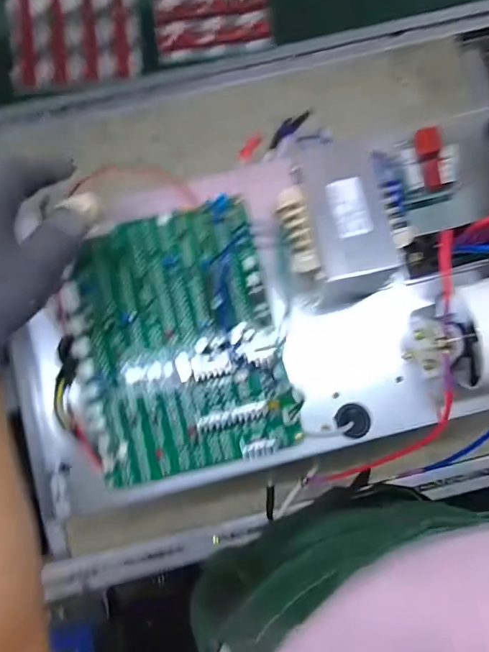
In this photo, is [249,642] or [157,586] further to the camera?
[157,586]

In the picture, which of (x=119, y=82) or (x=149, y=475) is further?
(x=119, y=82)

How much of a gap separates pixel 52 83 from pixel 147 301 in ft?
1.646

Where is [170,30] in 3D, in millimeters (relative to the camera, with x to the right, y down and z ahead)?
(-106, -425, 721)

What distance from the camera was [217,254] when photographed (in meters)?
0.394

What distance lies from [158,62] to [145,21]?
0.062 m

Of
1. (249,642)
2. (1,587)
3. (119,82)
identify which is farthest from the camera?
(119,82)

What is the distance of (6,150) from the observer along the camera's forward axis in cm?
68.9

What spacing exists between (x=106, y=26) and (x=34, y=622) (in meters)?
0.765

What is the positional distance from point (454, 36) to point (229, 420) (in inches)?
26.62

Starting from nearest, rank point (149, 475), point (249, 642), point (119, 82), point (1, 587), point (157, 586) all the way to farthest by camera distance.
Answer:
point (249, 642) < point (1, 587) < point (149, 475) < point (157, 586) < point (119, 82)

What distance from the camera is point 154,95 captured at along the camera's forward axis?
0.713 metres

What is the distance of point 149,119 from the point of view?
707 mm

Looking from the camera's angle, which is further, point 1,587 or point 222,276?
point 222,276

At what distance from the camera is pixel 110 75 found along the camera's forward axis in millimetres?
722

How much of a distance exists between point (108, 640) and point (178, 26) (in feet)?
2.772

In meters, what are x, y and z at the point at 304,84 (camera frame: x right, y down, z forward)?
(0.090, -0.356, 0.723)

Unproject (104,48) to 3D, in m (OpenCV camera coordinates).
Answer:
(-0.202, -0.400, 0.726)

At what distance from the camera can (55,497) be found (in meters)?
0.380

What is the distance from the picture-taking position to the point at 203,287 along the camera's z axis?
0.390 meters

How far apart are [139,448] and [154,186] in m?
0.222

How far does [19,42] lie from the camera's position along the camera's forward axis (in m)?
0.729

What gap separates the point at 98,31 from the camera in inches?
28.68
